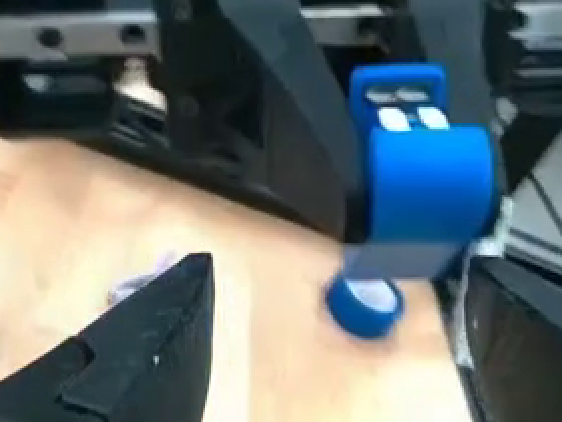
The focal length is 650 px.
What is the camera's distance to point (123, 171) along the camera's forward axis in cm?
54.4

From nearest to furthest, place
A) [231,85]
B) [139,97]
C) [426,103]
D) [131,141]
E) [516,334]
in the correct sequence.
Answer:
[516,334] → [426,103] → [231,85] → [131,141] → [139,97]

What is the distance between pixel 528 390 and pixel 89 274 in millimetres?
392

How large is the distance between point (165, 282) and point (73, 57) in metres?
0.10

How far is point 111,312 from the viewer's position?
8.3cm

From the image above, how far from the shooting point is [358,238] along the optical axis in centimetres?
10.6

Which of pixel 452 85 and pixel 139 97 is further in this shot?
pixel 139 97

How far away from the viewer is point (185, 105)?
6.12 inches

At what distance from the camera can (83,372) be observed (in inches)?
2.64

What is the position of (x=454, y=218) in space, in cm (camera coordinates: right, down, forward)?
(2.6, 0.1, 10.0)

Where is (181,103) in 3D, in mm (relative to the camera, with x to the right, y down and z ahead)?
(-24, -26, 156)

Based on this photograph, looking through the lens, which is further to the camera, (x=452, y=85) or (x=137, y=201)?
(x=137, y=201)

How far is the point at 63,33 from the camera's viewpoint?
0.520 feet

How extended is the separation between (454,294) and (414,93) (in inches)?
21.53

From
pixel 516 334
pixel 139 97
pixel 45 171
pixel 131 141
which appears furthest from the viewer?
pixel 139 97

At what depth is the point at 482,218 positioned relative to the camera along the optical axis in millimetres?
99

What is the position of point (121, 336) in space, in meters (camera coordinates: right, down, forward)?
(-0.018, 0.014, 0.076)

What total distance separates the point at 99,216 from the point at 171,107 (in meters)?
0.35

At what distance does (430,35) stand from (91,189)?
1.372ft

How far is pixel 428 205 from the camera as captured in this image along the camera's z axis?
10.0 cm

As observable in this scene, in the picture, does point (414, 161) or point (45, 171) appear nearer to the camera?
point (414, 161)

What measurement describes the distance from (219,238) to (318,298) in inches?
3.67

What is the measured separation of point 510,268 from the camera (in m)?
0.10
